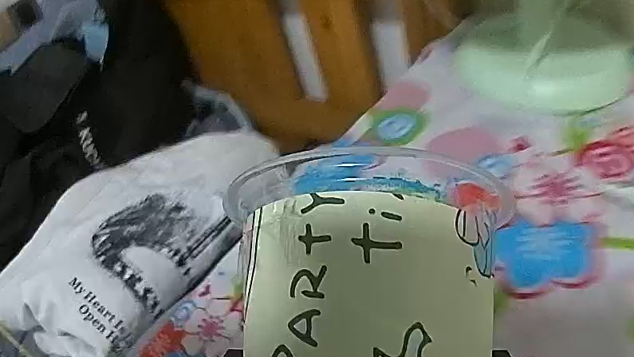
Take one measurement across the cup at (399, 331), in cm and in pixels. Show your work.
True size ≈ 5.3 cm
Edge pixels: (243, 331), (492, 331)
Size in the image = 492 - 243 = 249 px
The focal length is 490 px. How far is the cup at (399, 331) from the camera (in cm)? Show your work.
Depth = focal length · true size / size in the image = 490 · 5.3 / 249 = 10.4 cm
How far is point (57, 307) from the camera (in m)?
0.41
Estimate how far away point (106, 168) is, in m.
0.74
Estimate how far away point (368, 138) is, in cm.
39.6
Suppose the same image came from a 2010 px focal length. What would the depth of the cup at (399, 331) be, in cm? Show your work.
Depth = focal length · true size / size in the image = 2010 · 5.3 / 249 = 42.8 cm
